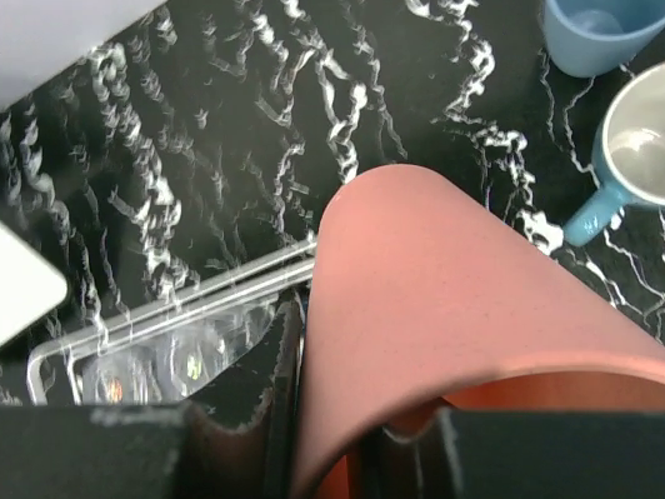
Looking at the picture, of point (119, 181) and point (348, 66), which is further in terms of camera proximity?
point (119, 181)

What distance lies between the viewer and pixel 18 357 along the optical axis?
55.8 centimetres

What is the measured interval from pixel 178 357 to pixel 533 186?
0.307 m

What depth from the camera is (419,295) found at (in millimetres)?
97

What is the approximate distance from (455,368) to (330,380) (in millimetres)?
24

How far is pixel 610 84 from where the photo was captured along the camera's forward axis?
0.375m

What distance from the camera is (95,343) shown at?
0.525 m

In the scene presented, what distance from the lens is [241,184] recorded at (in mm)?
470

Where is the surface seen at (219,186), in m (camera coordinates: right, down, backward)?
(-0.110, -0.061, -0.478)

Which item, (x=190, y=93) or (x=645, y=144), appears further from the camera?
(x=190, y=93)

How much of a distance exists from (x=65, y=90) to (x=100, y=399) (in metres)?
0.349

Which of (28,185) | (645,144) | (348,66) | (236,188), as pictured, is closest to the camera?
(645,144)

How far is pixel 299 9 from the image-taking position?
0.453 metres

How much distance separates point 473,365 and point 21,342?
0.623 meters

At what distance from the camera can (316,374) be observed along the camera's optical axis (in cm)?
9.5

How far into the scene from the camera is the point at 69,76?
538 mm

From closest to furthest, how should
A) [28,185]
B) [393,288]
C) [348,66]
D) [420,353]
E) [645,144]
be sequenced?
1. [420,353]
2. [393,288]
3. [645,144]
4. [348,66]
5. [28,185]

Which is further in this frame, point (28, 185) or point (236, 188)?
point (28, 185)

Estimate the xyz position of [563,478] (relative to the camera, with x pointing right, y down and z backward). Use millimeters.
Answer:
(14, 14, -30)

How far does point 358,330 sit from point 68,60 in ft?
1.872

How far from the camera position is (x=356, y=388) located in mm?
79

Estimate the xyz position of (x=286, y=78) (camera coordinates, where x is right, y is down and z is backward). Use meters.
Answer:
(-0.042, -0.159, -0.457)

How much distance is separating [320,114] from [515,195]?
184 millimetres
